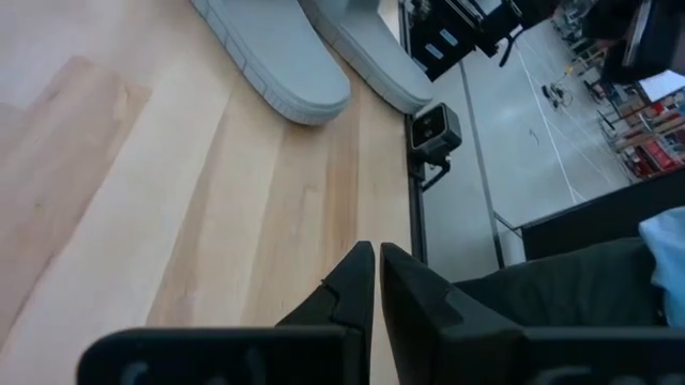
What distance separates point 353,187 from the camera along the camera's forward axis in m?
0.32

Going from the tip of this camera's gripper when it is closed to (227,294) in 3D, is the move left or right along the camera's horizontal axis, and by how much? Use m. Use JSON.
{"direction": "left", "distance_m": 0.079}

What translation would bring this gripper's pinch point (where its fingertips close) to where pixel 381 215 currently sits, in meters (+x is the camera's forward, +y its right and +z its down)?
(0.220, 0.024, 0.000)

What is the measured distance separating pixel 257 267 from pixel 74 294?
0.309 ft

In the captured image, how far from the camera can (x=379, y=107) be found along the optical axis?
15.92 inches

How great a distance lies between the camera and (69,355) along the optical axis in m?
0.15

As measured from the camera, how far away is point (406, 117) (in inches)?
16.40

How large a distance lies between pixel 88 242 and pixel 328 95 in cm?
19.1

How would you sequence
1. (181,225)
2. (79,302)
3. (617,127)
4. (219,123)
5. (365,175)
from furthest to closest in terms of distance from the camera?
1. (617,127)
2. (365,175)
3. (219,123)
4. (181,225)
5. (79,302)

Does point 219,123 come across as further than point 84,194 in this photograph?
Yes

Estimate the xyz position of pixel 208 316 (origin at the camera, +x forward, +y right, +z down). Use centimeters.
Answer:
(19.0, -7.6, 6.6)

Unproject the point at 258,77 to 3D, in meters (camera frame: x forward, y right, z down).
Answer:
(0.266, -0.067, -0.091)

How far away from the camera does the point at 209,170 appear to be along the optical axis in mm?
226

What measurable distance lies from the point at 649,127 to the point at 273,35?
13.601ft

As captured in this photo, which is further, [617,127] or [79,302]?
[617,127]

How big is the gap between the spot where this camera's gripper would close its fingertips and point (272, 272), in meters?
0.14

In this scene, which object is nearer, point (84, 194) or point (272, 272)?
point (84, 194)

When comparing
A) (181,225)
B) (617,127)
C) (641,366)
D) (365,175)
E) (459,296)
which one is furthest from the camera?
(617,127)

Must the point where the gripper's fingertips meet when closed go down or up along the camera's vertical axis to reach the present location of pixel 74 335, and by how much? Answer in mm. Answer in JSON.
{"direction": "down", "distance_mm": 42}

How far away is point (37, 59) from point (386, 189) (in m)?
0.28

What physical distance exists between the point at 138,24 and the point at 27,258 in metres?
0.17

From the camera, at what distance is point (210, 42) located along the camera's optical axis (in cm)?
27.1

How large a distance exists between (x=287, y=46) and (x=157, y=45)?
96mm

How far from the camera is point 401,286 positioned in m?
0.08

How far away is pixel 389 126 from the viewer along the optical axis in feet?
1.31

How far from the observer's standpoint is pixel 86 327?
0.15 meters

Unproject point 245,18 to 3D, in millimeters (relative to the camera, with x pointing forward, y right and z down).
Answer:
(271, -79, -139)
